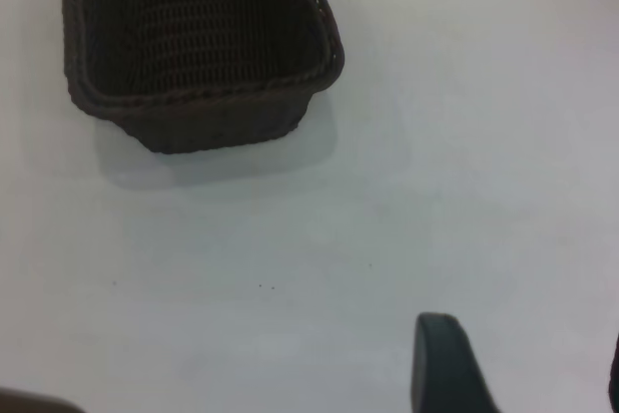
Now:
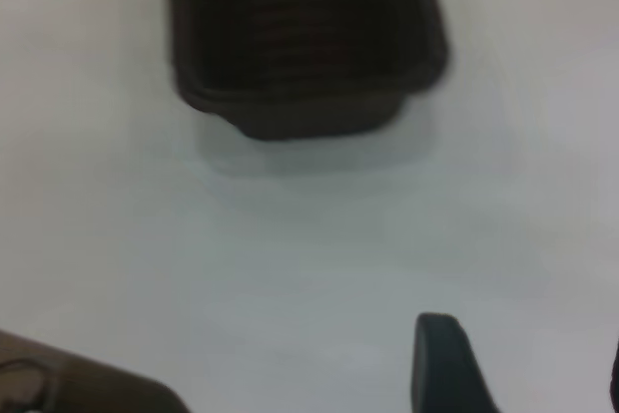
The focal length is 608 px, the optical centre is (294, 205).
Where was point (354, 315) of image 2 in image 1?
[270, 314]
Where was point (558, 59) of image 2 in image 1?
[440, 64]
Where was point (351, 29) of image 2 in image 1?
[246, 43]
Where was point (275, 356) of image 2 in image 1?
[194, 363]
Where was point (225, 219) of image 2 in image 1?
[133, 231]
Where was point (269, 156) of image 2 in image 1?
[175, 168]
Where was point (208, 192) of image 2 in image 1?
[113, 207]
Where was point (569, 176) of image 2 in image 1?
[460, 167]
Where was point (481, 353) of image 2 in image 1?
[395, 337]
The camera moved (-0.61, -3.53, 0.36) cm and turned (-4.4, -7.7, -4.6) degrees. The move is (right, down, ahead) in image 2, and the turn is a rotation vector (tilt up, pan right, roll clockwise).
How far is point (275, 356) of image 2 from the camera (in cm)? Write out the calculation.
In image 1: (194, 363)
Lens distortion: small
Corrected for the turn = (194, 363) rotated by (4.4, 7.7, 4.6) degrees = (267, 307)
Shift in y = 307 - 356 = -49 px
Pixels from centre = 307 - 205 = 102 px
Depth = (focal length * move down - pixels from centre * move ahead) / shift = (608 * (-3.53) - 102 * 0.36) / (-49) = (-2146.24 - 36.72) / (-49) = -2182.96 / (-49) = 44.6 cm
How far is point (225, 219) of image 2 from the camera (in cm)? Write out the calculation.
In image 1: (133, 231)
Lens distortion: small
Corrected for the turn = (133, 231) rotated by (4.4, 7.7, 4.6) degrees = (218, 175)
Shift in y = 175 - 219 = -44 px
Pixels from centre = 175 - 205 = -30 px
Depth = (focal length * move down - pixels from centre * move ahead) / shift = (608 * (-3.53) - (-30) * 0.36) / (-44) = (-2146.24 - (-10.8)) / (-44) = -2135.44 / (-44) = 48.5 cm
